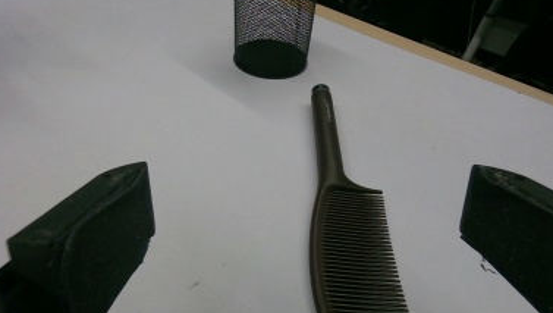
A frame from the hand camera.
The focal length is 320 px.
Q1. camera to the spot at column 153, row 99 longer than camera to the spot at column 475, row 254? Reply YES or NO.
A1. YES

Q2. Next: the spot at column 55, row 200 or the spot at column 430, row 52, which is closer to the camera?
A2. The spot at column 55, row 200

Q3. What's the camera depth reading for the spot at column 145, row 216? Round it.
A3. Around 0.08 m

